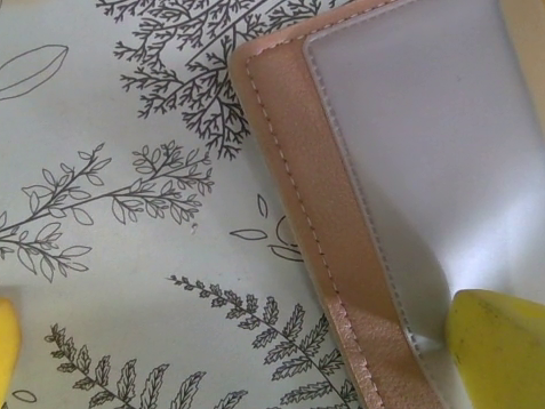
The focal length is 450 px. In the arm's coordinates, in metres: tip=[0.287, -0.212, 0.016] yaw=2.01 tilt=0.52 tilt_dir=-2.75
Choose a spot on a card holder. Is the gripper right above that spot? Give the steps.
Card holder: at (401, 115)
Going straight down, the gripper lands at: (232, 313)
Offset right in the picture ≈ 0.037 m
Offset up in the picture ≈ 0.042 m
Picture right, in the arm's axes = (cos(yaw), sin(yaw)) = (cos(2.01), sin(2.01)) = (-0.425, 0.905)
Picture up, in the arm's axes = (-sin(yaw), cos(yaw)) = (-0.905, -0.425)
Move = offset right · picture right + offset up · picture up = 0.037 · (-0.425, 0.905) + 0.042 · (-0.905, -0.425) = (-0.054, 0.016) m
Goal = tip + move = (0.287, -0.212) + (-0.054, 0.016) = (0.233, -0.196) m
Distance to move = √((-0.054)² + 0.016²) = 0.056 m
Lined up (within 0.02 m)? 0.056 ≥ 0.02, so no
